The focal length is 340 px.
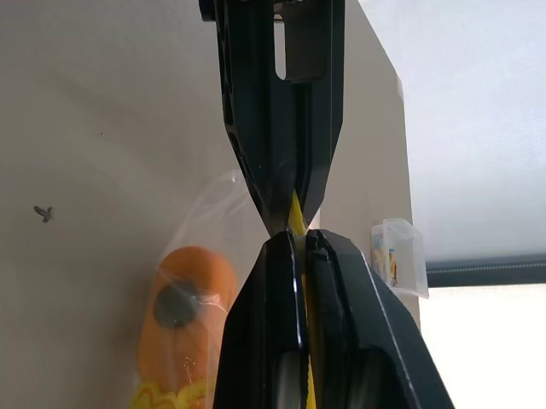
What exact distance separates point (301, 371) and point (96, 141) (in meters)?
0.167

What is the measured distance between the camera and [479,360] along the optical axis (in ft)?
2.477

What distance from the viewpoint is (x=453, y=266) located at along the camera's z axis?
860 millimetres

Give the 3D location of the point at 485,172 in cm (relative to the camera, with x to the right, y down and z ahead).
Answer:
(56.0, -8.9, 85.8)

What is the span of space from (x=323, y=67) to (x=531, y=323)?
0.898m

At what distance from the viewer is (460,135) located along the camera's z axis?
0.905m

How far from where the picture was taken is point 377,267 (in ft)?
1.535

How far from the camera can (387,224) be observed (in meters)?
0.471

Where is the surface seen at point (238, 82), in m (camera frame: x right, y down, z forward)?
(-0.008, -0.031, 0.083)

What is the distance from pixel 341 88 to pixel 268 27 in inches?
1.09

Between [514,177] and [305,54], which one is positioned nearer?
[305,54]

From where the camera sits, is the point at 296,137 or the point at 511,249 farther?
the point at 511,249

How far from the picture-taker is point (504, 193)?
0.832 meters

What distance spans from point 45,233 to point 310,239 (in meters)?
0.131

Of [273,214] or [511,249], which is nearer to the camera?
[273,214]

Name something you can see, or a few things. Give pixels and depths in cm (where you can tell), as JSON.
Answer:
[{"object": "oval orange snack", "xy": [183, 325], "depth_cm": 15.4}, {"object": "crinkly clear plastic bag", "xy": [193, 281]}]

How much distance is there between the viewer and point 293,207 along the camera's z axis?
0.096 meters

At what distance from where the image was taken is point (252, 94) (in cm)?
8.4
